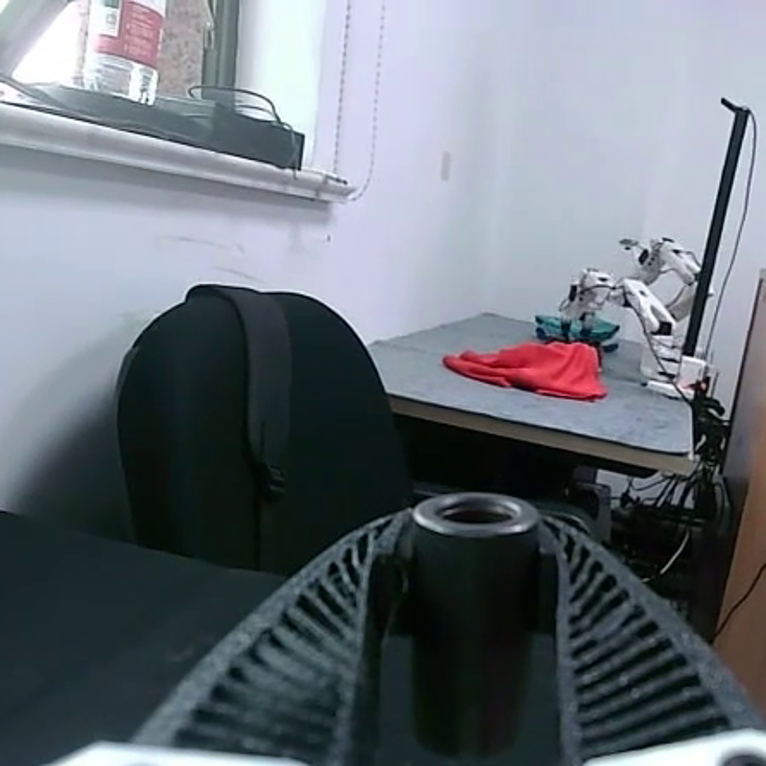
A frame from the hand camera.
Operator: Does the black sleeve located at (470, 603) have a width larger than 0.9 centimeters?
(1) Yes
(2) No
Robot: 1
Operator: what length is the black sleeve located at (470, 603)
(1) 1 centimeter
(2) 4 centimeters
(3) 8 centimeters
(4) 2 centimeters
Robot: 2
